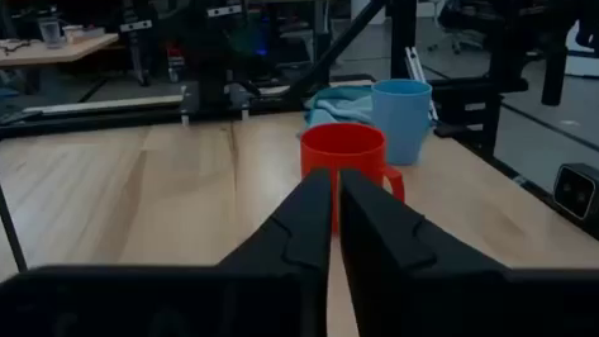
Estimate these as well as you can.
> Hit the handle sideways toward the nearest side edge of the frame. Which way is that, right or left? Return JSON.
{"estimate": "right"}
> With 12 o'clock as straight ahead, which is closer to the direction of the light blue cup at pixel column 403, row 95 for a viewer in front of the camera looking back at it: 3 o'clock or 9 o'clock? Return JSON.
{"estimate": "9 o'clock"}
> A scan reads the image's pixels row by row starting from the bottom. Which does it reach first, the handle or the light blue cup at pixel column 403, row 95? Return JSON.
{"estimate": "the handle"}
